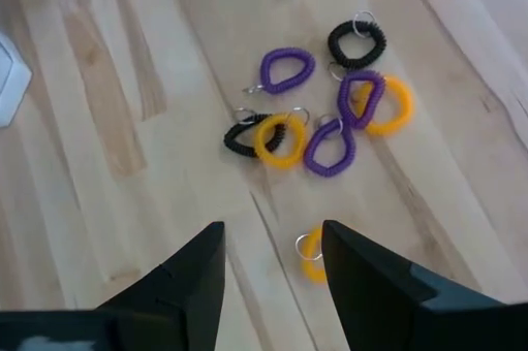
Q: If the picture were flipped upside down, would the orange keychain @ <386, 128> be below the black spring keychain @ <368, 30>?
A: no
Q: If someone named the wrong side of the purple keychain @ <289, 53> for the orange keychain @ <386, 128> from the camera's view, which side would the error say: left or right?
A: left
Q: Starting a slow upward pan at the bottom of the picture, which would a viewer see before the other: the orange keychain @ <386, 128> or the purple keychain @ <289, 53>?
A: the orange keychain
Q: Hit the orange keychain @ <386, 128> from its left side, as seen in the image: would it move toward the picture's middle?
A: no
